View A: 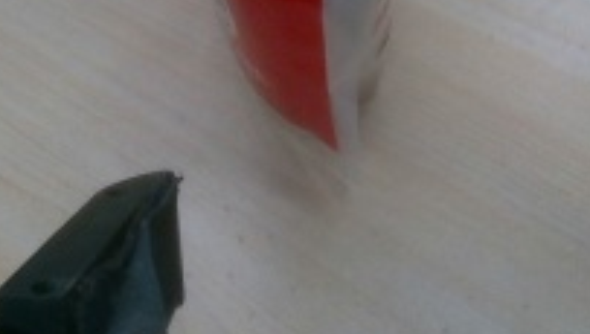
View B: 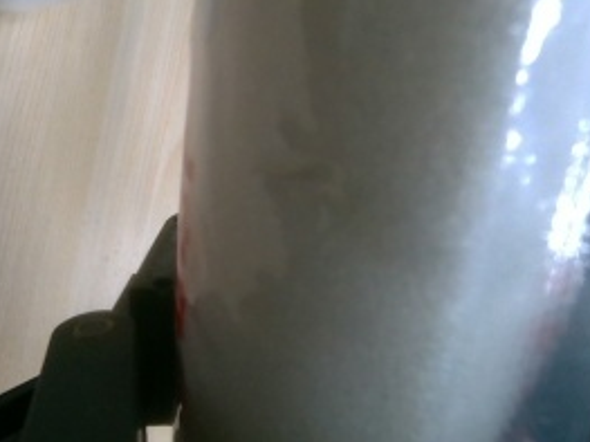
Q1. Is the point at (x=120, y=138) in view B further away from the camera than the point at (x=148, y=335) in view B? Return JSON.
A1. {"estimate": true}

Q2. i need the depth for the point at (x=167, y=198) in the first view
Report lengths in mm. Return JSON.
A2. {"estimate_mm": 93}

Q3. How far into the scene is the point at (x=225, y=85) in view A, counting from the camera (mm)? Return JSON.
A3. {"estimate_mm": 185}

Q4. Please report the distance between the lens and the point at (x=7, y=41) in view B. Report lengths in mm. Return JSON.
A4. {"estimate_mm": 167}

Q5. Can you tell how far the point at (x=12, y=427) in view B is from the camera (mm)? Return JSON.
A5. {"estimate_mm": 67}

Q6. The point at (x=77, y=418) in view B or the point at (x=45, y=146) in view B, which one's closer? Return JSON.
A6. {"estimate": "point at (x=77, y=418) in view B"}

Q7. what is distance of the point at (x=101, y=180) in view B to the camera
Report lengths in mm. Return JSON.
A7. {"estimate_mm": 215}

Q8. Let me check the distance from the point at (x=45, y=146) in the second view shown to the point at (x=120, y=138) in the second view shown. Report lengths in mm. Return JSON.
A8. {"estimate_mm": 47}

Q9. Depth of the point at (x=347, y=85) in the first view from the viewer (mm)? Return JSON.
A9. {"estimate_mm": 143}

